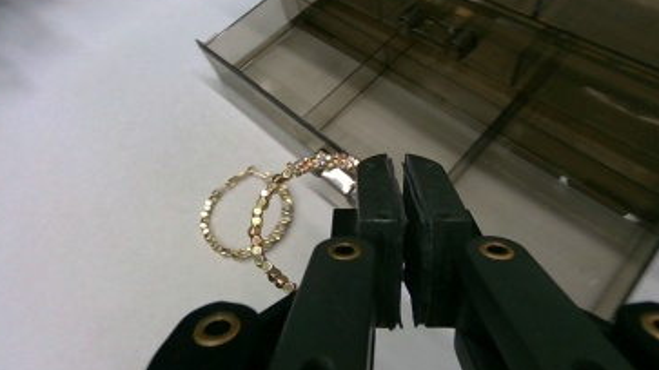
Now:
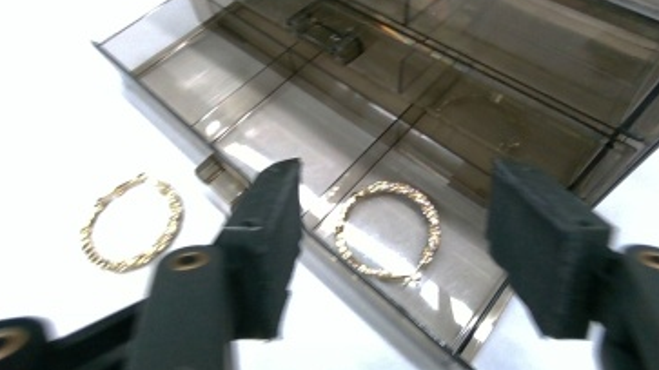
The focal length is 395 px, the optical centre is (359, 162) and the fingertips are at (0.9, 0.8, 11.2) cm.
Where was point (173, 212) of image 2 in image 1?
[284, 204]
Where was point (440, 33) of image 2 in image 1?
[572, 24]
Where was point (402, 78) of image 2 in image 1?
[518, 71]
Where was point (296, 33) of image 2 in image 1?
[407, 29]
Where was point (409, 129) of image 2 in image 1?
[509, 121]
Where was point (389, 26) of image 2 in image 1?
[512, 19]
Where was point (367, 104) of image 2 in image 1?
[469, 97]
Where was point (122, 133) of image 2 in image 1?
[226, 128]
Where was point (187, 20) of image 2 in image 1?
[277, 19]
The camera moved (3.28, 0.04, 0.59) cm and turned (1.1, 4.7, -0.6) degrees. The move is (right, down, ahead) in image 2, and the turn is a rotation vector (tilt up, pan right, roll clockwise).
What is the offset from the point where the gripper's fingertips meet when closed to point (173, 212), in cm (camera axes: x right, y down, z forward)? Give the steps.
In image 1: (284, 204)
Lens distortion: small
Corrected for the turn = (284, 204) rotated by (-1.1, -4.7, 0.6) degrees = (249, 212)
Parallax in x = 249 - 173 = 76 px
Pixels from centre = 249 - 359 = -110 px
Depth = (focal length × move right - pixels from centre × move ahead) / parallax = (395 × 3.28 - (-110) × 0.59) / 76 = (1295.6 - (-64.9)) / 76 = 1360.5 / 76 = 17.9 cm
Right of the camera = (x - centre x) × depth / focal length = (173 - 359) × 17.9 / 395 = -8.4 cm
Down from the camera = (y - centre y) × depth / focal length = (212 - 162) × 17.9 / 395 = 2.3 cm
From the fingertips = (right, down, depth) - fingertips = (-8.4, 2.3, 17.9) - (0.9, 0.8, 11.2) = (-9.3, 1.5, 6.7) cm
Is that point where the fingertips would close? no
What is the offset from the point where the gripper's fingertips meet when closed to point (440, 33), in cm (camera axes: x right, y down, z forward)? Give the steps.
In image 1: (572, 24)
Lens distortion: small
Corrected for the turn = (572, 24) rotated by (-1.1, -4.7, 0.6) degrees = (532, 40)
Parallax in x = 532 - 440 = 92 px
Pixels from centre = 532 - 359 = 173 px
Depth = (focal length × move right - pixels from centre × move ahead) / parallax = (395 × 3.28 - 173 × 0.59) / 92 = (1295.6 - 102.07) / 92 = 1193.53 / 92 = 13.0 cm
Right of the camera = (x - centre x) × depth / focal length = (440 - 359) × 13.0 / 395 = 2.7 cm
Down from the camera = (y - centre y) × depth / focal length = (33 - 162) × 13.0 / 395 = -4.2 cm
From the fingertips = (right, down, depth) - fingertips = (2.7, -4.2, 13.0) - (0.9, 0.8, 11.2) = (1.8, -5.0, 1.8) cm
Is that point where the fingertips would close? no
